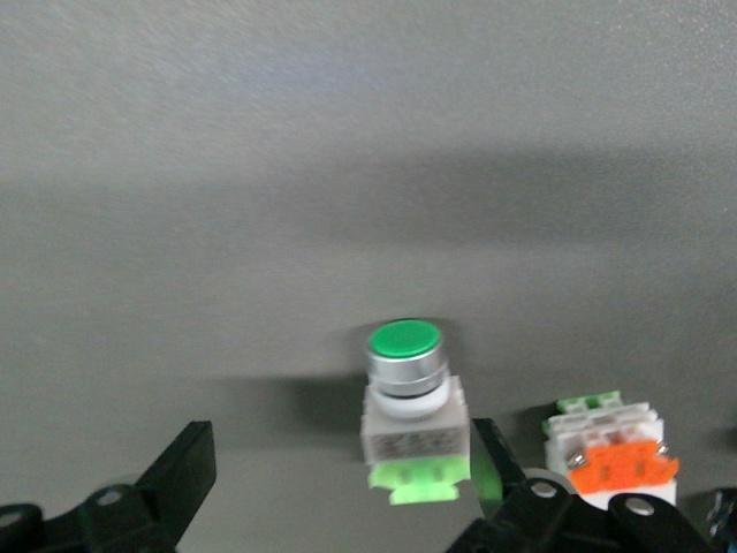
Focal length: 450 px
(1) From the jaws, how far left or right is the orange block?
A. left 9.7 cm
B. right 9.7 cm
Solution: B
(2) Left or right of the claw is the green-block button located at (405, 339)?
A. left
B. right
Solution: B
